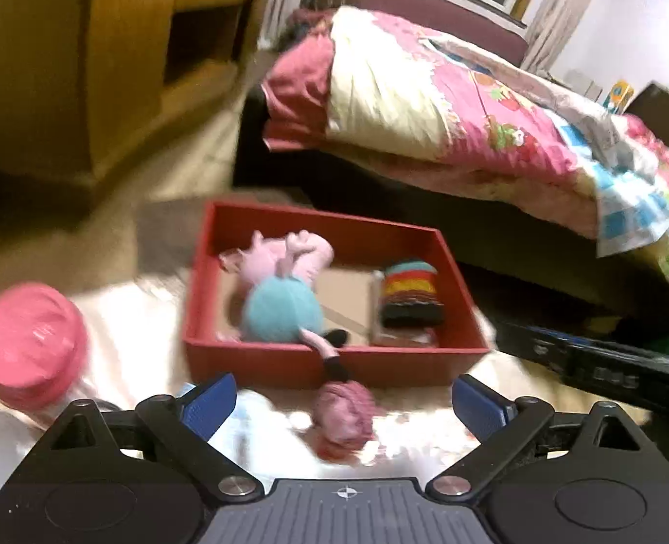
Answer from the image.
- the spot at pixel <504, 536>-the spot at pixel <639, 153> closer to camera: the spot at pixel <504, 536>
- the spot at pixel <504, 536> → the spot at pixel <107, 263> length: 0.808 m
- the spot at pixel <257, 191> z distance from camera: 0.551 m
